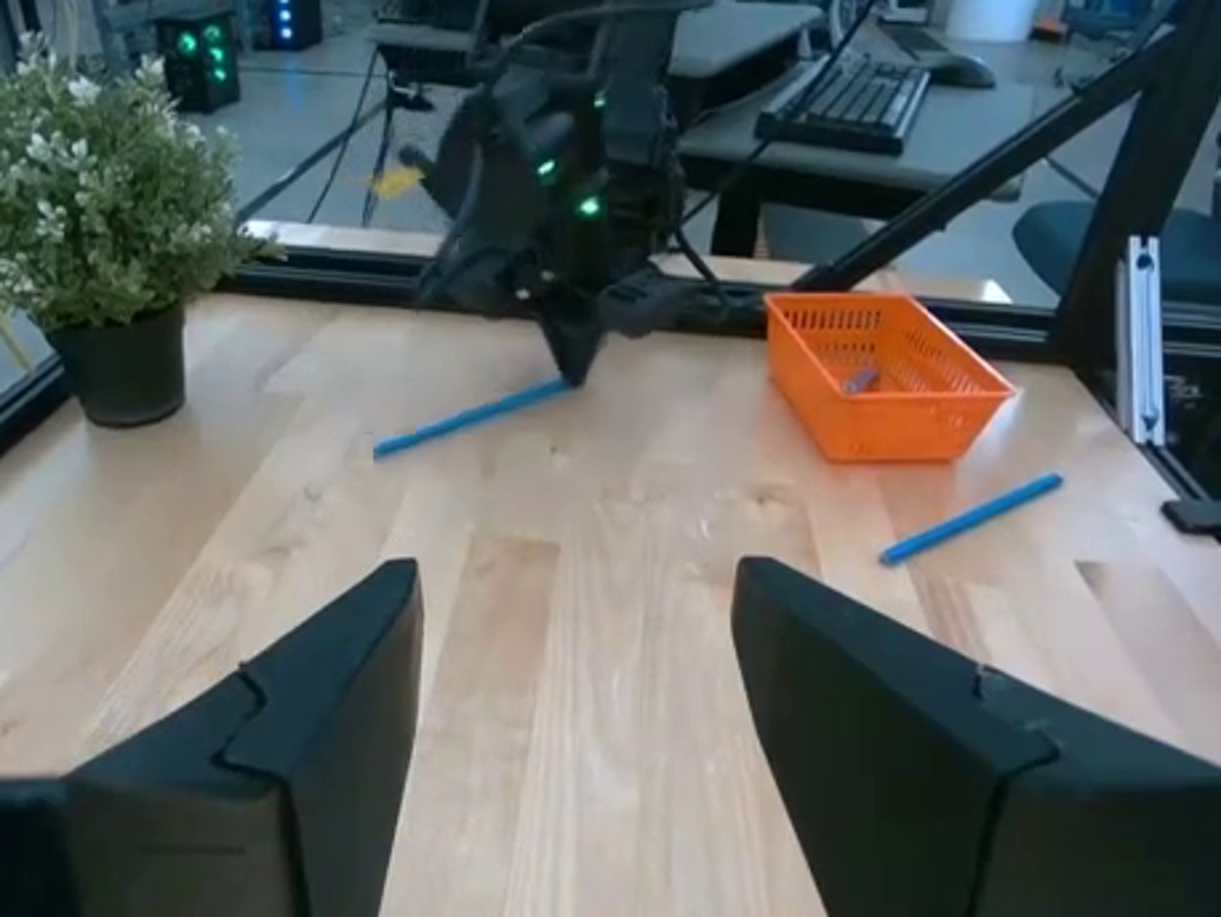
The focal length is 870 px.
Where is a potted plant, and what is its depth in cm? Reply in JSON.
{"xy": [83, 235], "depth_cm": 45.0}
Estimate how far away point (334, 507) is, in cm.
49.6
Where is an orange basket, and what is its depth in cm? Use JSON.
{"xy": [878, 403], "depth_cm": 51.2}
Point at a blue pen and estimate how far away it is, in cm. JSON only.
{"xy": [1019, 497], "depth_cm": 51.5}
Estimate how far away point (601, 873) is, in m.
0.316
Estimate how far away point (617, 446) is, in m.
0.558
